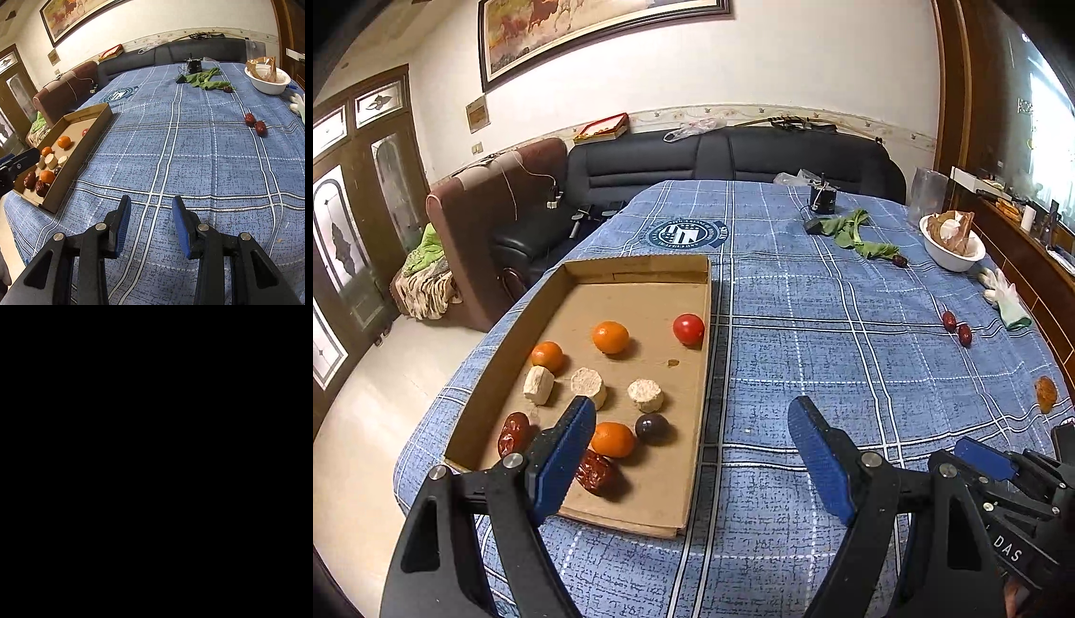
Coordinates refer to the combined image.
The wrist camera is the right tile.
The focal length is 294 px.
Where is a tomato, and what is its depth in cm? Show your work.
Position in the image: (688, 328)
Edge pixels: (685, 347), (690, 313)
Size in pixels = sqrt((690 - 685)^2 + (347 - 313)^2) = 34 px
Physical size: about 3.3 cm
Distance from the camera = focal length * physical size / size in pixels = 294 * 3.3 / 34 = 28.5 cm
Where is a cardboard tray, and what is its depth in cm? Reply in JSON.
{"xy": [642, 264], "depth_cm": 36.8}
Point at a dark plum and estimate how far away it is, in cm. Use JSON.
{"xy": [652, 426], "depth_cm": 20.6}
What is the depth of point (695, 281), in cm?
37.1
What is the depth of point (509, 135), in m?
1.598
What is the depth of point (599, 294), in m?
0.370
